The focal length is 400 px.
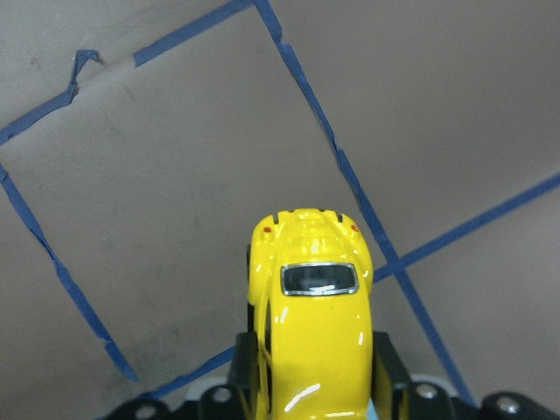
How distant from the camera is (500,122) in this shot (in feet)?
1.02

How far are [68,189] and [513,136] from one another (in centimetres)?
34.9

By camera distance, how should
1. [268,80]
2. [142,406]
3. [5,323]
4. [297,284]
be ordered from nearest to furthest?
[142,406] → [297,284] → [268,80] → [5,323]

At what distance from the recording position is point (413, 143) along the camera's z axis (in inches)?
12.37

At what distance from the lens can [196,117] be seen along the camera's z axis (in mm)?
310

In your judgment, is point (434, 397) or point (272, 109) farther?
point (272, 109)

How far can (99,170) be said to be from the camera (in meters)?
0.32

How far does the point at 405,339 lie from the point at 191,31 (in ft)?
0.97

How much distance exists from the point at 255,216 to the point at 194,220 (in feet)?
0.16

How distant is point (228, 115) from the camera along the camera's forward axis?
1.018 ft

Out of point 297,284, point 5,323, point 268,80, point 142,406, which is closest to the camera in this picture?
point 142,406

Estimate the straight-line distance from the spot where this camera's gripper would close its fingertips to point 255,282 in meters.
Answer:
0.04

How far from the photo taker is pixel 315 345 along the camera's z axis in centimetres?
14.5

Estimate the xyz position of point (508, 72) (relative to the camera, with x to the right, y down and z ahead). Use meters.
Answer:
(0.171, -0.103, 0.308)

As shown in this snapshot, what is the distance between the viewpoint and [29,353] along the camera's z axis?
0.33m

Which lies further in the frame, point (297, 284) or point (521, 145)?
point (521, 145)

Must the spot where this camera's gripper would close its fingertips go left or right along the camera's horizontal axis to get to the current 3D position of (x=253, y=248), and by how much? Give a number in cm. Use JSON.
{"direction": "left", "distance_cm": 2.5}

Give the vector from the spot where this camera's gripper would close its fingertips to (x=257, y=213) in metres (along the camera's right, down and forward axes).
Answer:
(-0.033, -0.055, 0.161)

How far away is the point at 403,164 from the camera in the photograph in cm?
31.6

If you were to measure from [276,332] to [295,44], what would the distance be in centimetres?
23.0

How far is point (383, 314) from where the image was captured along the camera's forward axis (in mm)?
332

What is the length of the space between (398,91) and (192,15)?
165 mm

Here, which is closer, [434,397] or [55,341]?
[434,397]

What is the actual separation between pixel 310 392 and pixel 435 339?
0.751 ft

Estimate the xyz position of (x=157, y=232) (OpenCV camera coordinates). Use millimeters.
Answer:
(-102, 20, 322)

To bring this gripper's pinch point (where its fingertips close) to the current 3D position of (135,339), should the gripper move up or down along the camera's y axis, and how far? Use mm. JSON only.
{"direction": "down", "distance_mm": 49}

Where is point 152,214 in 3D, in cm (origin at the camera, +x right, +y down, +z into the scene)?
(-10.5, 0.6, 32.0)
